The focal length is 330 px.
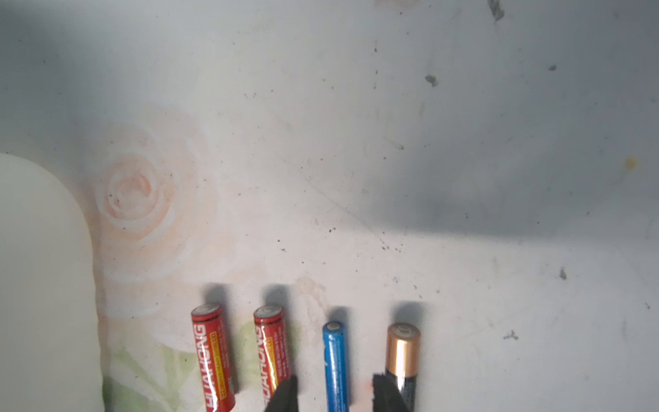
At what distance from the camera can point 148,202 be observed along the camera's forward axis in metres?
0.154

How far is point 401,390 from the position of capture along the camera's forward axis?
0.141 m

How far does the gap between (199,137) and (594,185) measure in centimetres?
16.6

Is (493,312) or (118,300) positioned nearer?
(493,312)

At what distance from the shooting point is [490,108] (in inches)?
5.15

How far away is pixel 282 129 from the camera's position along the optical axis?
142mm

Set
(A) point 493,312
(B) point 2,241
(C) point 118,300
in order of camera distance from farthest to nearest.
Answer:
1. (C) point 118,300
2. (A) point 493,312
3. (B) point 2,241

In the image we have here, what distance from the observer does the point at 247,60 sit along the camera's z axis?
0.139m

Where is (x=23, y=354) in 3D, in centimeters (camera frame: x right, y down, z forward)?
(-11.7, 5.3, 12.3)

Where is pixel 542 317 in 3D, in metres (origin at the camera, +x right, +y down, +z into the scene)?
(0.091, 0.044, 0.142)

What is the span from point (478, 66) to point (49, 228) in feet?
0.618

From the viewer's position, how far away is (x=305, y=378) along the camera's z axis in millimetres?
159

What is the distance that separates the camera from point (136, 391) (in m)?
0.172

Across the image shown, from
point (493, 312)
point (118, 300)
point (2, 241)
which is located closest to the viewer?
point (2, 241)

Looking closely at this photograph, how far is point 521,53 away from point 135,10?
0.163 metres

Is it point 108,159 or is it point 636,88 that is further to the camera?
point 108,159

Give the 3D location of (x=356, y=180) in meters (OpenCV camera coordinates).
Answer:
(0.012, -0.010, 0.141)

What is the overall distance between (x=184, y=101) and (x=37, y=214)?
0.243ft

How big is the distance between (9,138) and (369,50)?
0.179 meters

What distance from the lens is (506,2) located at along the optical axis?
124 mm

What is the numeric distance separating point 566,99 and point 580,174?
2.8 centimetres

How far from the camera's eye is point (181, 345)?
16.5 cm

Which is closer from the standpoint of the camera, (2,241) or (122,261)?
(2,241)
